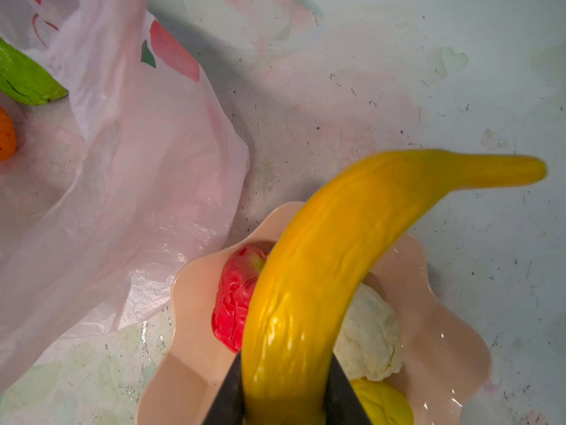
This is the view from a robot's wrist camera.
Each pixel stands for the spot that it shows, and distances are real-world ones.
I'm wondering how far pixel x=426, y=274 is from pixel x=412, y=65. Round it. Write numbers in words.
twenty-four centimetres
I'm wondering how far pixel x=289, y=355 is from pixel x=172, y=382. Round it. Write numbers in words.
eighteen centimetres
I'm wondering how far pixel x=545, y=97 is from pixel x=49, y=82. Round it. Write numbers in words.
fifty-five centimetres
